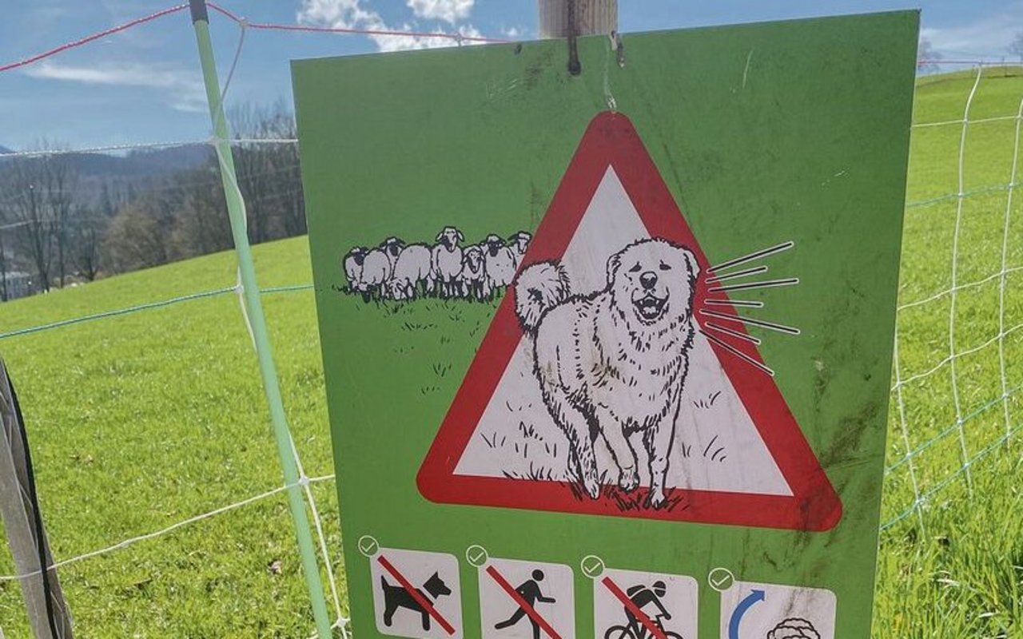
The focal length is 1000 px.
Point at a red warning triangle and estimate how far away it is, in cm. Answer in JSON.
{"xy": [718, 367], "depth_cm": 64.2}
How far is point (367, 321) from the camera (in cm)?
70.3
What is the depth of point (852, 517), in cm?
64.9
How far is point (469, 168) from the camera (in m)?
0.660
